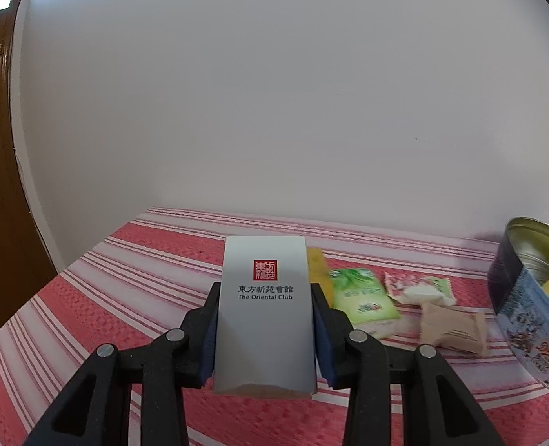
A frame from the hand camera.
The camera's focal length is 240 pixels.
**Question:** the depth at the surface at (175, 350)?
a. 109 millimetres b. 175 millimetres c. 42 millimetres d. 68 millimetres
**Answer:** d

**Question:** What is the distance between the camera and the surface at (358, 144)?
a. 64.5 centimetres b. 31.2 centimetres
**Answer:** b

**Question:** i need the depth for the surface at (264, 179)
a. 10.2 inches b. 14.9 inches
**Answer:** b

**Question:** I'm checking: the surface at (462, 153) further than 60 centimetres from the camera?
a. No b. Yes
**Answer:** a

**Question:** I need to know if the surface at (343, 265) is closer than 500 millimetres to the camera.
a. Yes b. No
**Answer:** a

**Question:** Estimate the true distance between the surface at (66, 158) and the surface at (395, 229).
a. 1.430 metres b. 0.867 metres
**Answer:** b

